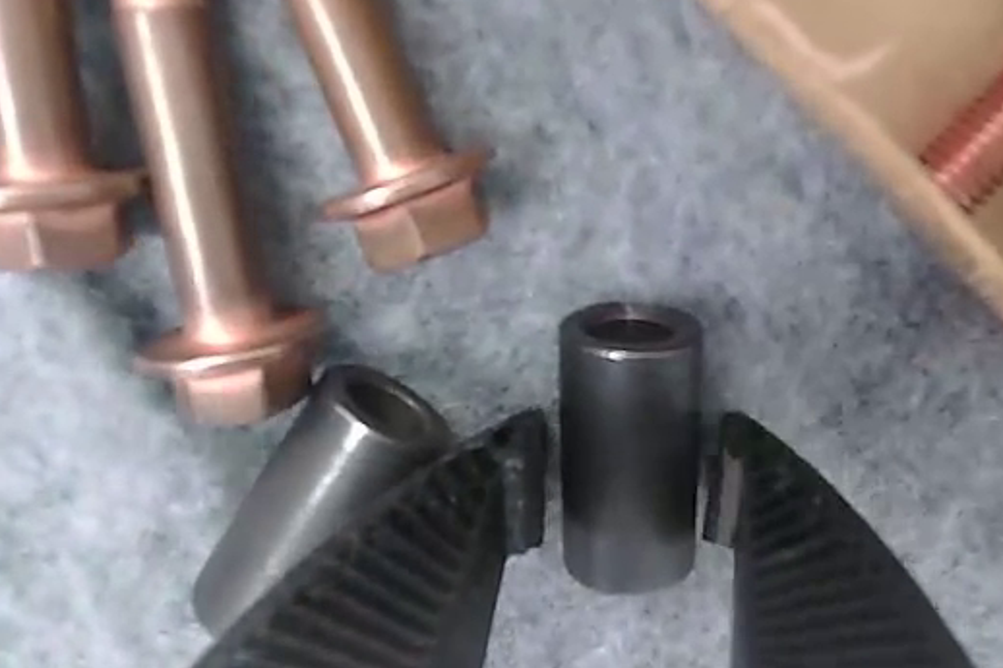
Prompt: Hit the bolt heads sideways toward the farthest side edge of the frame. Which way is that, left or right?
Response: right

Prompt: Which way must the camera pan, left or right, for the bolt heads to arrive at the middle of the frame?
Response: left

